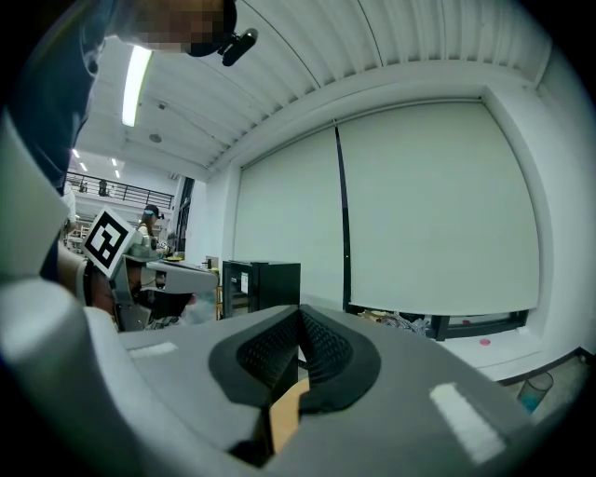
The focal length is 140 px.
- Kindly provide the distance between the spot at pixel column 307, row 175 and the spot at pixel column 376, row 179.
A) 154 cm
B) 73 cm
C) 106 cm
- B
- Need depth of the spot at pixel column 422, row 282 from the camera.
A) 83 cm
B) 178 cm
C) 381 cm
- A
- Is the spot at pixel column 307, row 175 or is the spot at pixel column 215, row 295 the farther one from the camera?
A) the spot at pixel column 307, row 175
B) the spot at pixel column 215, row 295
- B
- Depth to the spot at pixel column 270, row 107, please.
A) 144 cm
B) 72 cm
- A
